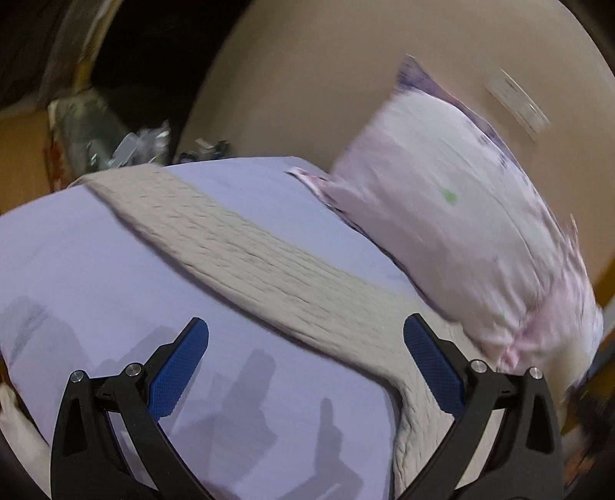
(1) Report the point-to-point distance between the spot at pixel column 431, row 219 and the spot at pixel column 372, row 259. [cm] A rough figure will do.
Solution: 13 cm
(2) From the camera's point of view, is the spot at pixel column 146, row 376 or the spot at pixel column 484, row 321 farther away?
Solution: the spot at pixel column 484, row 321
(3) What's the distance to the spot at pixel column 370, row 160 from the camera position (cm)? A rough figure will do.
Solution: 44 cm
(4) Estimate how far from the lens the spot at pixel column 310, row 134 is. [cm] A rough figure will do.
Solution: 74 cm
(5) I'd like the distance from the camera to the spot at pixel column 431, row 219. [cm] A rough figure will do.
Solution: 37 cm
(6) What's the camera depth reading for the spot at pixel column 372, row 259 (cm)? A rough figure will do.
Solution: 40 cm
